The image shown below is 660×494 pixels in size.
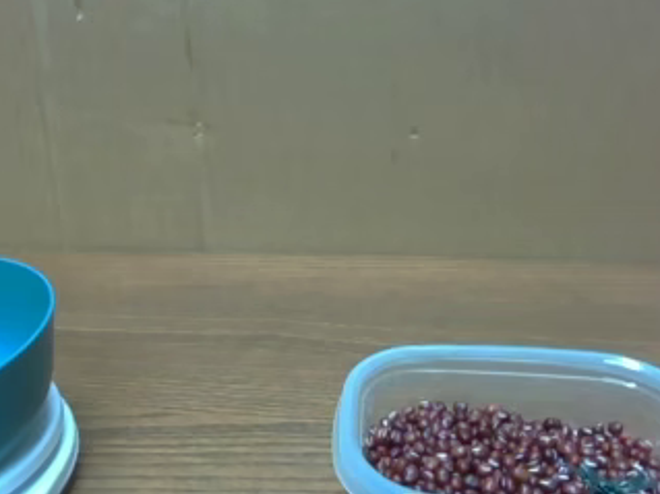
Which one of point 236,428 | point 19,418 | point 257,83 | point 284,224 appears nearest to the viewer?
point 19,418

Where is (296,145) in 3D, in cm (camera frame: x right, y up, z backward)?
(-3.1, 9.0, -60.7)

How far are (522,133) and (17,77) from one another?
454mm

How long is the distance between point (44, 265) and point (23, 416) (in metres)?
0.349

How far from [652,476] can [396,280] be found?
31.2 centimetres

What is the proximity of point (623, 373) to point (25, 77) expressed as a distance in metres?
0.542

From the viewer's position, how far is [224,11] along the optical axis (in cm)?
56.7

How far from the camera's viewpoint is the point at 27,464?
0.313 m

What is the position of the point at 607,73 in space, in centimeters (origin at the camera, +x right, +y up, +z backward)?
(21.8, 13.8, -56.7)

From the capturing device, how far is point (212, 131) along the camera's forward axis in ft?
1.989

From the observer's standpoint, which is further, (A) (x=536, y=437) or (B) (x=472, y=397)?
(B) (x=472, y=397)

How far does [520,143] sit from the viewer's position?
1.944ft

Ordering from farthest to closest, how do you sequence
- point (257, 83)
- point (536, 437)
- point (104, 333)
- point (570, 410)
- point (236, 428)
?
point (257, 83) → point (104, 333) → point (236, 428) → point (570, 410) → point (536, 437)

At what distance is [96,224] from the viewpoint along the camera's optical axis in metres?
0.648

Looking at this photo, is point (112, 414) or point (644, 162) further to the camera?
point (644, 162)

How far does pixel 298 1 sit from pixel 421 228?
225 millimetres

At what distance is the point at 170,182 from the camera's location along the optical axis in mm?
627

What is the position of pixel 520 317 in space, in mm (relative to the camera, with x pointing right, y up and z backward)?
(144, -54, -532)

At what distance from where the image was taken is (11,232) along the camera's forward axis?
659mm

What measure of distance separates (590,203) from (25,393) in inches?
19.26

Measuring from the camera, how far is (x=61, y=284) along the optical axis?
1.911 feet

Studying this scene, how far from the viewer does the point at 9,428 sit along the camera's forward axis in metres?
0.295
